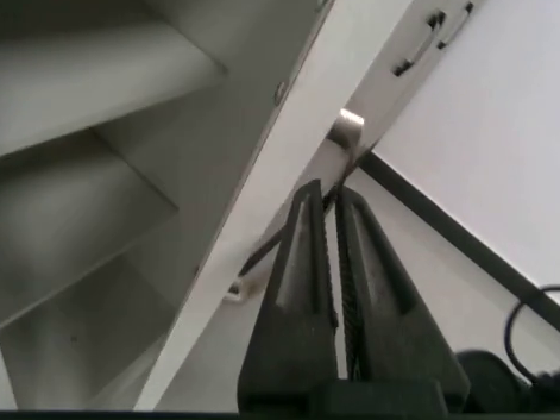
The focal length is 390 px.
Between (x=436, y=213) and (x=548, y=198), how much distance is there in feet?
0.938

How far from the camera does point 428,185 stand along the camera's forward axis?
110.7cm

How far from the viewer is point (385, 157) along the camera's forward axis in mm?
1144

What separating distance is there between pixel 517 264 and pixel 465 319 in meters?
0.224

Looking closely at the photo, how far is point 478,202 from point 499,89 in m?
0.308

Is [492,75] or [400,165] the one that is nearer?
[492,75]

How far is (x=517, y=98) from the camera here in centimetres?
88.4

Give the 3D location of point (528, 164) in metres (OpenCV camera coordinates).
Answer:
(0.621, -0.113, 0.935)

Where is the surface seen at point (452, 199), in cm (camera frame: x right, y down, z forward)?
(49.3, -3.1, 108.6)

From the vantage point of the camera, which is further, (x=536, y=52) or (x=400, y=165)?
(x=400, y=165)

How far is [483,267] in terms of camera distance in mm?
1124

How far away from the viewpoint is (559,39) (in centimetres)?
79.2

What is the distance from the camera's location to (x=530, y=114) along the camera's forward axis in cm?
88.4

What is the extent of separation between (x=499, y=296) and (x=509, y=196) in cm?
33.0

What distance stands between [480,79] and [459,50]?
86mm

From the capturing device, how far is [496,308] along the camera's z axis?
1.096 metres

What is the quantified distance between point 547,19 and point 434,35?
352 mm

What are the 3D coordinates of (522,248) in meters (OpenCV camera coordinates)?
(0.670, 0.105, 1.035)

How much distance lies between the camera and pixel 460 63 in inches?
36.14

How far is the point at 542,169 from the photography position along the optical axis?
921 mm
